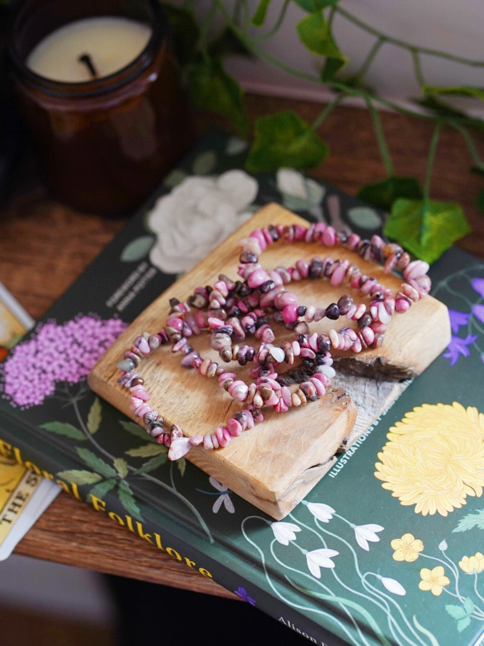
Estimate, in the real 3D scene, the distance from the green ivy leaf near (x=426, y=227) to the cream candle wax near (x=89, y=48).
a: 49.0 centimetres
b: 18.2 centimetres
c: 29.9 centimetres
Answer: b
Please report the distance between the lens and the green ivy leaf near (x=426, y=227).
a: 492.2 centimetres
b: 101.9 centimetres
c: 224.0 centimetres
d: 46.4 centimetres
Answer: d
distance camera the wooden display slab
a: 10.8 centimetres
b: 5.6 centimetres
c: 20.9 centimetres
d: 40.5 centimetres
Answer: d
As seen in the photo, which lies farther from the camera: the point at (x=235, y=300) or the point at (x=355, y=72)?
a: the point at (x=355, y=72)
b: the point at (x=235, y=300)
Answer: a
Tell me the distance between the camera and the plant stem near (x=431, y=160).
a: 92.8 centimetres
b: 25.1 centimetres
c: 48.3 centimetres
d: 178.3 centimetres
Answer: c
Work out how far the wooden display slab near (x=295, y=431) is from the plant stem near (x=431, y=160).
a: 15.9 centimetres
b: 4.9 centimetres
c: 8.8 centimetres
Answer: a
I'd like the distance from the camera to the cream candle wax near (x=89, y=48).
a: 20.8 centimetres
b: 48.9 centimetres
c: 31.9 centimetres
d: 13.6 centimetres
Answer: b
